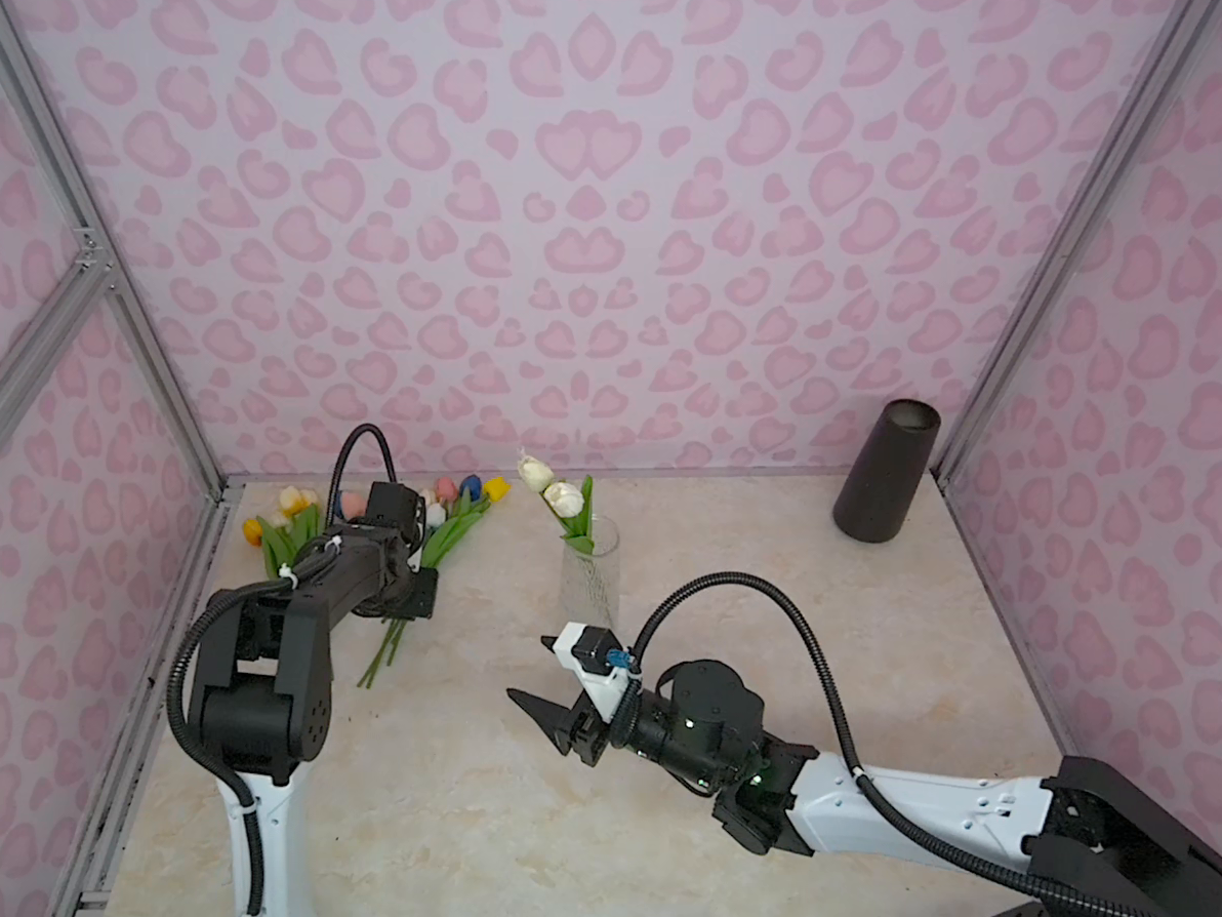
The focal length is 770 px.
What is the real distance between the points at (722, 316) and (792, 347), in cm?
12.3
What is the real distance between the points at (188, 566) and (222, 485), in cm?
14.8
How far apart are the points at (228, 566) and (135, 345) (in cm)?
32.6
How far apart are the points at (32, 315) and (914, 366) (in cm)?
113.7
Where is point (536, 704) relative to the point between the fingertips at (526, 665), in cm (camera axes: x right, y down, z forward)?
1.0, 2.7, -5.1
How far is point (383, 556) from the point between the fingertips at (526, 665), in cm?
18.2
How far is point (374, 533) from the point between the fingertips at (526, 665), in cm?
20.4
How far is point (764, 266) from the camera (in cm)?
99.9
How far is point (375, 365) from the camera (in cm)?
110.7
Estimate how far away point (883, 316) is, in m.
1.06
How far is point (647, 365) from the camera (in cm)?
111.2
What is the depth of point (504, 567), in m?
1.11
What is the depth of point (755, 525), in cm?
118.1
